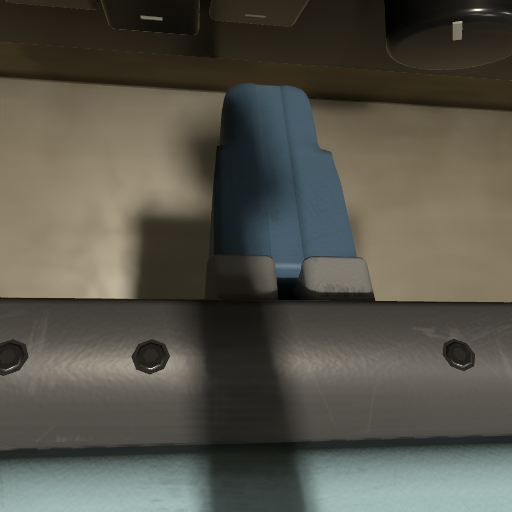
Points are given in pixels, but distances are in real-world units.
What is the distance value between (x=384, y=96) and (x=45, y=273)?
16.9 cm

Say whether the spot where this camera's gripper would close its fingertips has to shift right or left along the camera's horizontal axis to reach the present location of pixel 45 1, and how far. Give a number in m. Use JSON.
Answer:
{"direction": "left", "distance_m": 0.049}

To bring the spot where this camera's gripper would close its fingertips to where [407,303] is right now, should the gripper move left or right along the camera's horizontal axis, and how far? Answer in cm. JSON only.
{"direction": "right", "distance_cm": 2.3}

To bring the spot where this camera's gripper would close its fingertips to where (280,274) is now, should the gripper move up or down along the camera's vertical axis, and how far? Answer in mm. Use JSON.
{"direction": "down", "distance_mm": 33}

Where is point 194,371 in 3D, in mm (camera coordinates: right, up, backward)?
(-8, -15, -63)

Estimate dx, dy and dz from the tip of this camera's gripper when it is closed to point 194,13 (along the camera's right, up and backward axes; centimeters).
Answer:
(-1.4, 2.5, 2.0)

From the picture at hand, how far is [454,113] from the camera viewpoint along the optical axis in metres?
0.225

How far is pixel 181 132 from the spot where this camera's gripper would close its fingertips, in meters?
0.091

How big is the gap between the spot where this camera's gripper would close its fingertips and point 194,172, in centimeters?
8.8

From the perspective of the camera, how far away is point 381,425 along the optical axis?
6.1cm

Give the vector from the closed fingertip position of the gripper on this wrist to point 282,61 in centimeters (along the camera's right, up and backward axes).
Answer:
(0.8, 3.2, -2.4)

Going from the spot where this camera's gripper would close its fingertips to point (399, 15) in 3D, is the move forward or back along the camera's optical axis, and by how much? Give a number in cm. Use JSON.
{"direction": "back", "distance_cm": 2.8}

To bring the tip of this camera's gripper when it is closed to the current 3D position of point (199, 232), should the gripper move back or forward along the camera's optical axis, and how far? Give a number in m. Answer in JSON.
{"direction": "forward", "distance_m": 0.085}

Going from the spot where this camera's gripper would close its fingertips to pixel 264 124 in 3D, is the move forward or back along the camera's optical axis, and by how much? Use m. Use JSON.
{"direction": "back", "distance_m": 0.024}

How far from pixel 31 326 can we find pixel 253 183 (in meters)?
0.047

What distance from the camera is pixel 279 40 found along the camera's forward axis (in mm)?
135

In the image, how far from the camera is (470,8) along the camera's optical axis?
3.55 inches

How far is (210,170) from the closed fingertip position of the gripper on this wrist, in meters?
0.087

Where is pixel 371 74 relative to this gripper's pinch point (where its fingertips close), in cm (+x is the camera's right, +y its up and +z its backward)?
(4.5, 4.1, -6.0)

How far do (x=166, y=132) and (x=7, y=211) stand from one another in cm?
7.5
